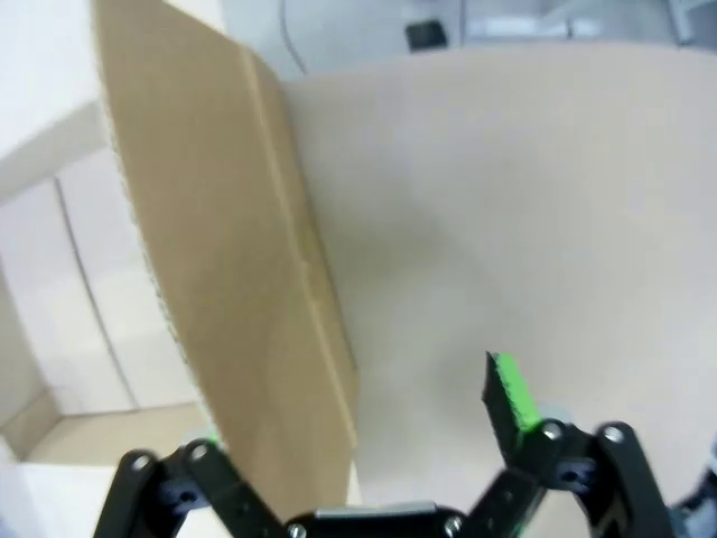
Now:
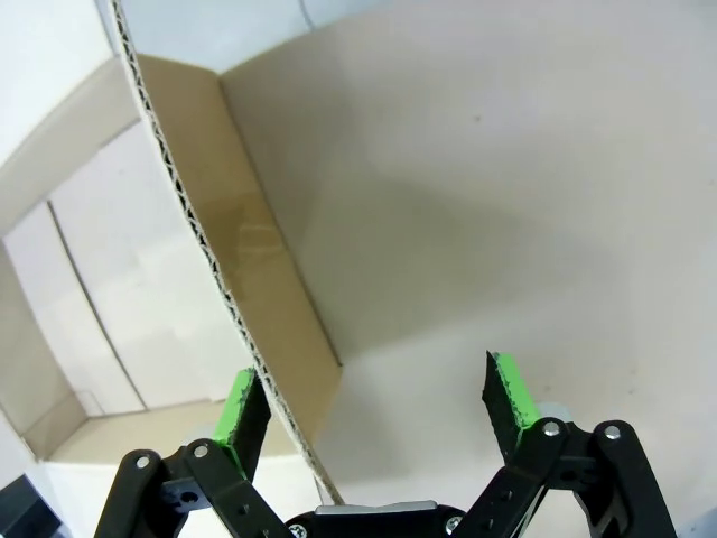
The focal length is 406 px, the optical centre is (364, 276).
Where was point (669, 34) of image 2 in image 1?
[661, 114]
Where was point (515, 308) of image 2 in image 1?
[516, 327]
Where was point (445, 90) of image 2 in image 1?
[484, 138]
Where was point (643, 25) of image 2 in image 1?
[643, 105]
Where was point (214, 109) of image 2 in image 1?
[281, 118]
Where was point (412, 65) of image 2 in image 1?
[460, 112]
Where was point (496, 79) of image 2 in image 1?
[526, 135]
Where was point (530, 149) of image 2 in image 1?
[544, 197]
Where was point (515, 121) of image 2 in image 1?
[536, 173]
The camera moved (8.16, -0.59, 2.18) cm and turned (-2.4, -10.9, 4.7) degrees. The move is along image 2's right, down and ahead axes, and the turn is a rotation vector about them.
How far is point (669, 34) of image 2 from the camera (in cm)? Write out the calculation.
Same point in image 1: (661, 114)
Lens distortion: too large to triangulate
Depth ≈ 19.1 cm
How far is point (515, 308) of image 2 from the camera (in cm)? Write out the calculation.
Same point in image 1: (516, 327)
Lens distortion: too large to triangulate
Depth ≈ 26.7 cm
